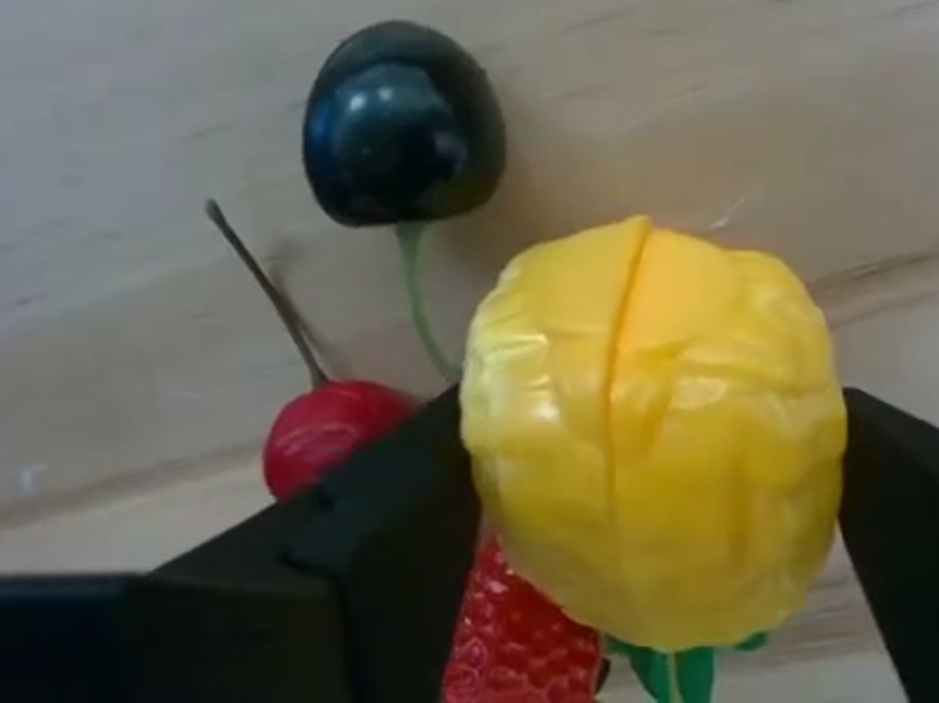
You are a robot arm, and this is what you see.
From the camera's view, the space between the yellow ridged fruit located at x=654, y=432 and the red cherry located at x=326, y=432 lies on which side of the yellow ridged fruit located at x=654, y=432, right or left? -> left
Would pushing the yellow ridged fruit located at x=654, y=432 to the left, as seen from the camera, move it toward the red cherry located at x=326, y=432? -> yes
